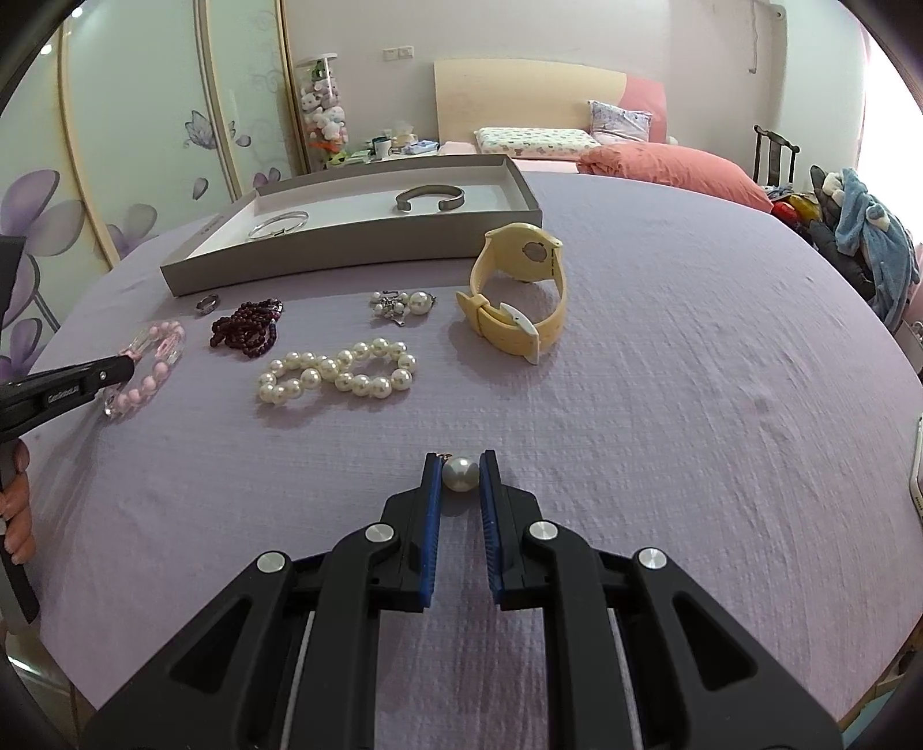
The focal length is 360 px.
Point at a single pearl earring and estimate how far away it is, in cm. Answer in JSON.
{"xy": [459, 475], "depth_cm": 12.0}
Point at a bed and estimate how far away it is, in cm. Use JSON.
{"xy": [635, 156], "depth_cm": 92.7}
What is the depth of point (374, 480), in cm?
12.9
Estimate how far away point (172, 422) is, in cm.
15.0
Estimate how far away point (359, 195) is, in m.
0.363
